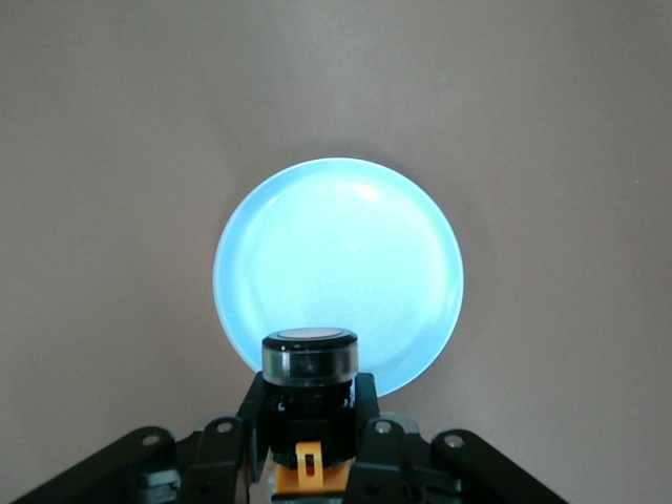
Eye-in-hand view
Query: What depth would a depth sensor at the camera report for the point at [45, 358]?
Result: ~34.0cm
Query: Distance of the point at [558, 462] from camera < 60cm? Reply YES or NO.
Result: YES
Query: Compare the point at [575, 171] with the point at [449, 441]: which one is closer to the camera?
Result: the point at [449, 441]
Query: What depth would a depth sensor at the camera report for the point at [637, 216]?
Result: ~30.7cm
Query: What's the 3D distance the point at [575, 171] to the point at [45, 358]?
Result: ~45.4cm
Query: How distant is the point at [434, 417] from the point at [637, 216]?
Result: ~22.2cm
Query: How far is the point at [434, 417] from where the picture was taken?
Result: ~33.1cm
